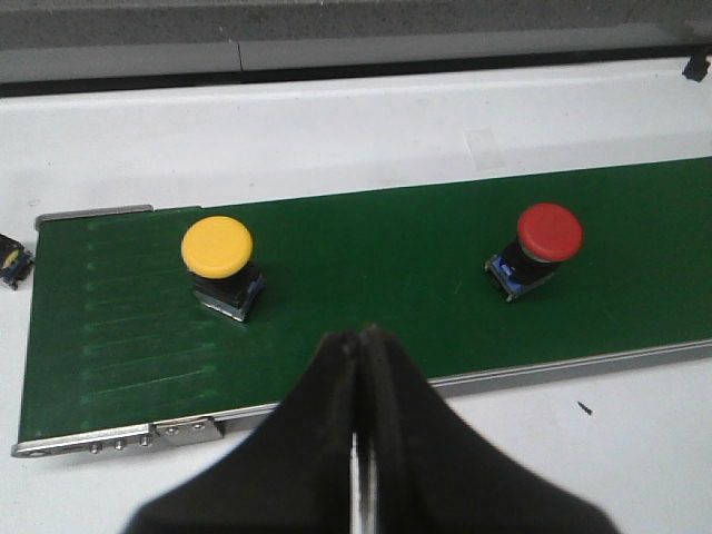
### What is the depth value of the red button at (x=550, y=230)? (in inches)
12

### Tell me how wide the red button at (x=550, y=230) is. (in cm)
4

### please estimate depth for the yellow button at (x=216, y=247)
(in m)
0.29

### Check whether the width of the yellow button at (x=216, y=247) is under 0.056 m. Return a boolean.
True

